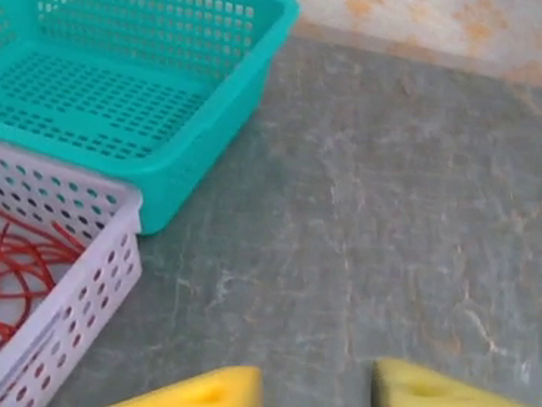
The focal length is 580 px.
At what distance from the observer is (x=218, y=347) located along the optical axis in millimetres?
384

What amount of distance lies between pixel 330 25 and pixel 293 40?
0.259 ft

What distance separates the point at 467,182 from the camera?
0.491 m

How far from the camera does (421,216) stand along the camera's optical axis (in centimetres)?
46.5

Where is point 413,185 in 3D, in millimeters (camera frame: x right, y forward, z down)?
(122, 490, -16)

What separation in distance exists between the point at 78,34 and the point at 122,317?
35.3 cm

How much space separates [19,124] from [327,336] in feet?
1.153

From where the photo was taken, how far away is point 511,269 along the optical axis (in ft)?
1.396

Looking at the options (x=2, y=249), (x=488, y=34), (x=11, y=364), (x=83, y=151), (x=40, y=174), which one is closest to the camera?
(x=11, y=364)

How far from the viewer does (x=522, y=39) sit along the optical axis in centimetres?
61.9

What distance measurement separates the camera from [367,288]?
0.416 m

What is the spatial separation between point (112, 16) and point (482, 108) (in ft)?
1.264

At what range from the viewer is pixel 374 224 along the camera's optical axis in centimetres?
45.9

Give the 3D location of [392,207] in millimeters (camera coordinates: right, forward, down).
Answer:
(100, 472, 3)

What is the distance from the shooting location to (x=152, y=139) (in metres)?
0.529

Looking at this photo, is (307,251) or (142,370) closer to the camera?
(142,370)

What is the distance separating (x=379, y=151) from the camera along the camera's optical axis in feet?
1.709

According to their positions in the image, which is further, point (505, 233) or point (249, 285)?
point (505, 233)

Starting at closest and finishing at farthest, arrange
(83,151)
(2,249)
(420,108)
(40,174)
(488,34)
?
(83,151)
(40,174)
(2,249)
(420,108)
(488,34)

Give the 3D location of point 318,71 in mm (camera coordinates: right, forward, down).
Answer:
(52, 612, -141)

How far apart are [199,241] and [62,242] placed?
0.329 ft

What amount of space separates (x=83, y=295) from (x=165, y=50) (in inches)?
12.31
